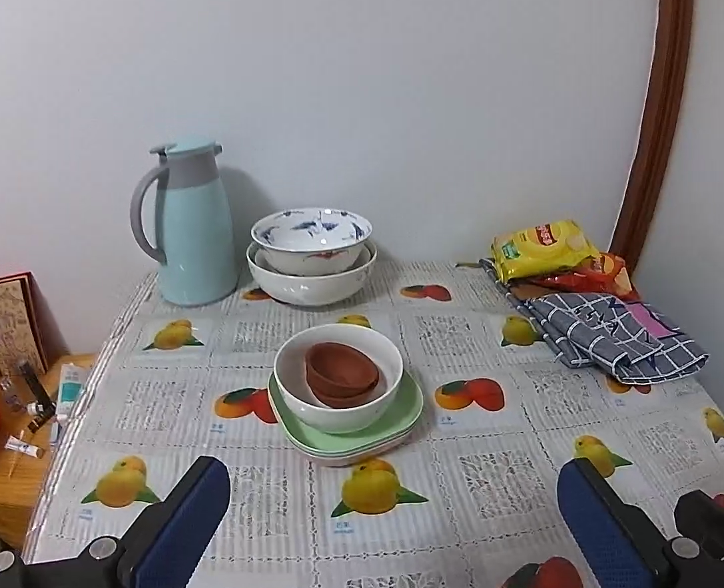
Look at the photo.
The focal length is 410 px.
The camera is separated from the surface at <498, 278> by 69 cm.
The distance from the camera to the white bowl near <338, 419> comes out to 34 cm.
Measured in 3D, the distance from the surface at <119, 177> to the white bowl near <338, 419> is 58 cm.
Along the camera's viewing axis, the surface at <119, 177> is 61 cm out.
The surface at <503, 546> appears at a camera distance of 29 cm.
The distance between the lens and the surface at <473, 229> is 76 cm.
Relative to the camera, the surface at <633, 355> sits at a depth of 48 cm.
